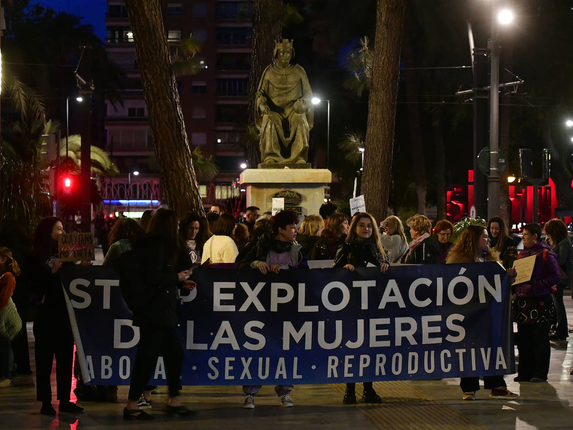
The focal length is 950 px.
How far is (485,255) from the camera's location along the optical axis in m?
9.53

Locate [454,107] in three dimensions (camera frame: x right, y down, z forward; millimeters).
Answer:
(7817, -4989, 44311)

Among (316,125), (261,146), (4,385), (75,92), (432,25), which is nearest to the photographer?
(4,385)

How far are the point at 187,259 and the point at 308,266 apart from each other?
61.5 inches

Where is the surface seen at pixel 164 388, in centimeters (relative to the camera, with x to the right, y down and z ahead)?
(-119, 168, 924)

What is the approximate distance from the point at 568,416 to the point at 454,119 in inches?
1455

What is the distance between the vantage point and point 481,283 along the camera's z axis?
8.39m

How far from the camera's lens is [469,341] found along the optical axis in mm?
8361

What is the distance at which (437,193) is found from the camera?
51.4m

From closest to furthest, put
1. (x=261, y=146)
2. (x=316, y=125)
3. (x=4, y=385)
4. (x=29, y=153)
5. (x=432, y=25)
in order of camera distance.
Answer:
(x=4, y=385), (x=261, y=146), (x=29, y=153), (x=432, y=25), (x=316, y=125)

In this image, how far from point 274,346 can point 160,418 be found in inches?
44.4

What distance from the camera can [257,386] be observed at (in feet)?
26.8

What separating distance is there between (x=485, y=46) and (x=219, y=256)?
28.5m

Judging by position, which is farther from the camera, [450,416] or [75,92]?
[75,92]

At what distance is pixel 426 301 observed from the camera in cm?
828

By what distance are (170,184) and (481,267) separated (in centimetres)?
730

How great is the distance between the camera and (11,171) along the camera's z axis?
20.8 m

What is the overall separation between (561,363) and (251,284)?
4.53m

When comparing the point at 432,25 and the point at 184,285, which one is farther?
the point at 432,25

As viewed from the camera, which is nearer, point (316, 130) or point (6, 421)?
point (6, 421)

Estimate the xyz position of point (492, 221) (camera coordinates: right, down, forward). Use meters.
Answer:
(2.44, 0.08, 11.28)

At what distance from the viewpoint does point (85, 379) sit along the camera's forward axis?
7960 millimetres

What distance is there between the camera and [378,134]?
63.1 feet
